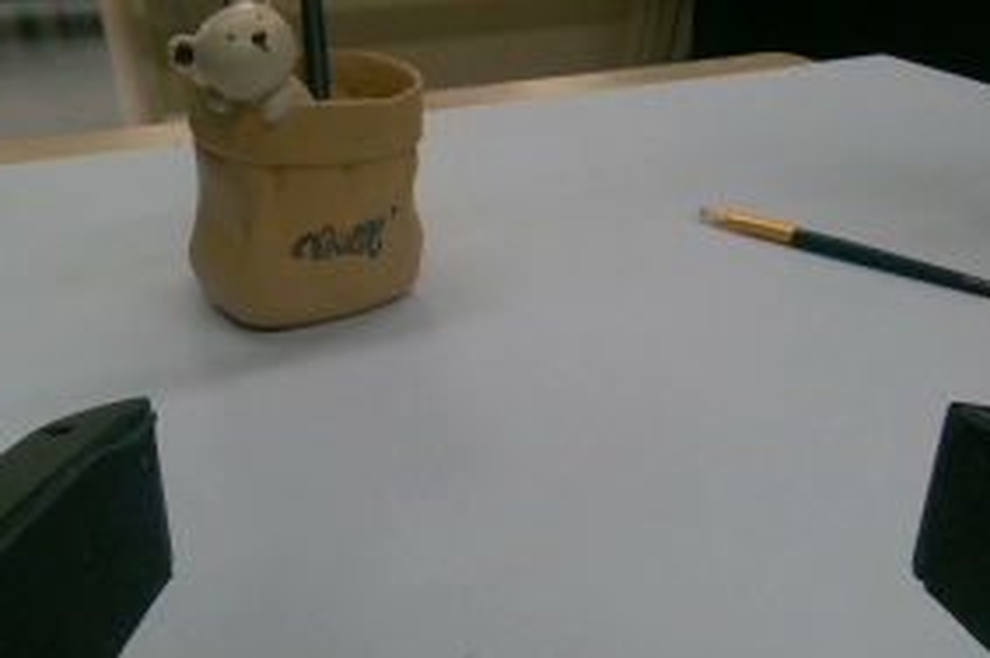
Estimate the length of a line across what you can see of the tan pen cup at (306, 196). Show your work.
Actual size: about 7.2 cm
Edges: (306, 103), (306, 323)
Size in the image = 323 - 103 = 220 px
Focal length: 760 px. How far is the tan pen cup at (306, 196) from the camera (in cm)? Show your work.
Depth = focal length * actual size / size in the image = 760 * 7.2 / 220 = 24.9 cm
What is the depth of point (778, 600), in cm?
18.9
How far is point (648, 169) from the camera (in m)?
0.412
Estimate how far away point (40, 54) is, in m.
2.994
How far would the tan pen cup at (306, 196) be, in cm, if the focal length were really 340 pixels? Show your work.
Depth = focal length * actual size / size in the image = 340 * 7.2 / 220 = 11.1 cm
